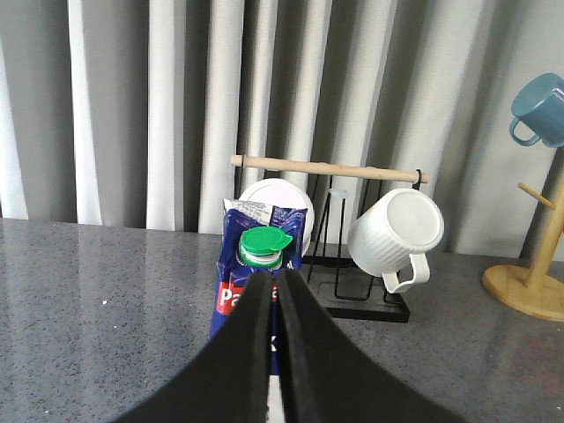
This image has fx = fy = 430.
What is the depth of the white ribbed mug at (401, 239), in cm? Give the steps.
True span ~ 11.5 cm
Opposite edges: (368, 273), (436, 205)
Span in pixels = sqrt((436 - 368)**2 + (273 - 205)**2) = 96 px
Depth = focal length * true span / span in pixels = 430 * 11.5 / 96 = 51.5 cm
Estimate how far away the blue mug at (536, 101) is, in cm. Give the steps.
True span ~ 8.3 cm
Opposite edges: (536, 77), (536, 142)
Span in pixels = 142 - 77 = 65 px
Depth = focal length * true span / span in pixels = 430 * 8.3 / 65 = 54.9 cm
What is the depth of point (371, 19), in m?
0.606
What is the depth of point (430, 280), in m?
0.653
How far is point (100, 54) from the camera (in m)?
0.602
